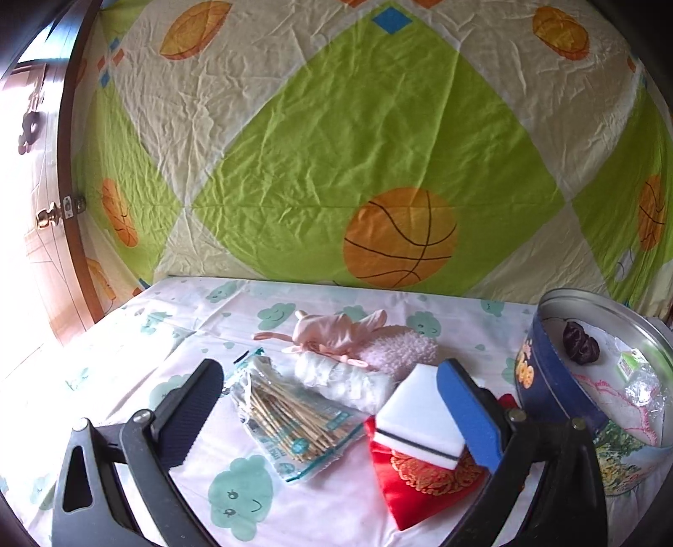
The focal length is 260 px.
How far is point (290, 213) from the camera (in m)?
0.320
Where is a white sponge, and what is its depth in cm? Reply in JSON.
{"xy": [416, 417], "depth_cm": 12.5}
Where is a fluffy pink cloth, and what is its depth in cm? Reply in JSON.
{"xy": [399, 351], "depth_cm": 20.9}
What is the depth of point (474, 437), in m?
0.069
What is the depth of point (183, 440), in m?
0.067
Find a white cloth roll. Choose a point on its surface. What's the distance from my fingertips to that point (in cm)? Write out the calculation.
Where the fingertips would meet: pixel (328, 354), depth ≈ 13.1 cm
White cloth roll: pixel (341, 374), depth ≈ 19.0 cm
Ahead = object depth - fingertip depth = 19.0 - 13.1 = 5.9 cm
Right of the fingertips ≈ 1.0 cm
Down from the fingertips ≈ 3.2 cm
Distance = sqrt(ahead^2 + right^2 + down^2) = sqrt(5.9^2 + 1.0^2 + 3.2^2) = 6.8 cm
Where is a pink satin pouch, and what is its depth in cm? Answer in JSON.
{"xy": [332, 332], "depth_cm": 21.7}
